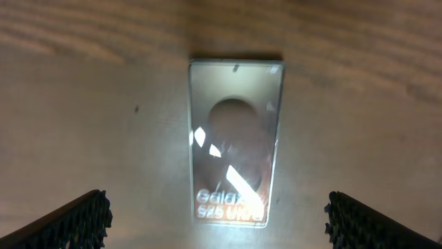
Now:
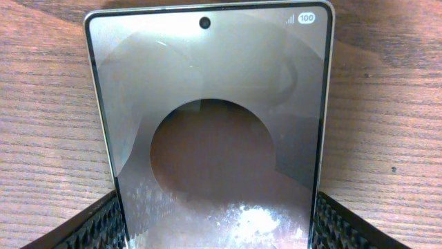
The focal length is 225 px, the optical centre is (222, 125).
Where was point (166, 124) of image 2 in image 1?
[218, 105]
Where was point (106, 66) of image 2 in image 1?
[197, 79]
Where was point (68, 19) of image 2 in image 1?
[182, 58]
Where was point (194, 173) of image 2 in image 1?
[228, 127]
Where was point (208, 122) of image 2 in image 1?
[237, 105]
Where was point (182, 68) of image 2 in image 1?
[229, 82]
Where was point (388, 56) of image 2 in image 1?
[314, 82]
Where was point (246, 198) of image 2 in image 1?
[250, 140]
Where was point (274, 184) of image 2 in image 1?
[263, 134]
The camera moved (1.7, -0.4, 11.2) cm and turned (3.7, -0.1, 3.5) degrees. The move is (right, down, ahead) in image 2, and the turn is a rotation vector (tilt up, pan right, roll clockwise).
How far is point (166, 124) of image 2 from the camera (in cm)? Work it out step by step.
Same point in image 1: (218, 105)
Lens distortion: small
Without the rotation = (218, 105) rotated by (-3.7, 0.1, -3.5) degrees = (218, 120)
Disparity in x = 218 - 166 = 52 px
Pixels from centre = 218 - 222 = -4 px
Depth = (focal length · move right - pixels from centre · move ahead) / disparity = (225 · 1.7 - (-4) · 11.2) / 52 = (382.5 - (-44.8)) / 52 = 427.3 / 52 = 8.2 cm
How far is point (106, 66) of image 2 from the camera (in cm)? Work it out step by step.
Same point in image 1: (197, 79)
Lens distortion: small
Without the rotation = (197, 79) rotated by (-3.7, 0.1, -3.5) degrees = (195, 96)
Disparity in x = 195 - 106 = 89 px
Pixels from centre = 195 - 222 = -27 px
Depth = (focal length · move right - pixels from centre · move ahead) / disparity = (225 · 1.7 - (-27) · 11.2) / 89 = (382.5 - (-302.4)) / 89 = 684.9 / 89 = 7.7 cm
